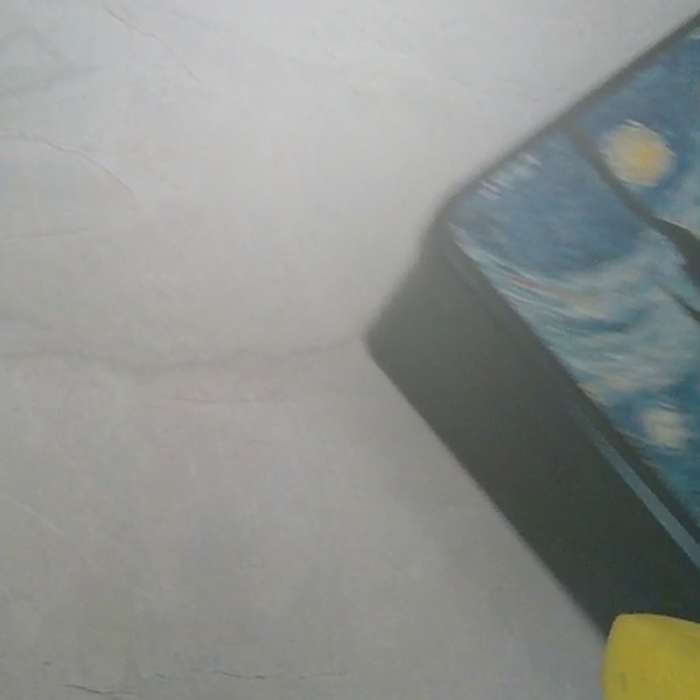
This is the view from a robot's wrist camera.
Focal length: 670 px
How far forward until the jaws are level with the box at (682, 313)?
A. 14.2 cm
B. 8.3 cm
B
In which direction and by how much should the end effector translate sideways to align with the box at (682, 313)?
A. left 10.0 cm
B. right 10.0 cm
B
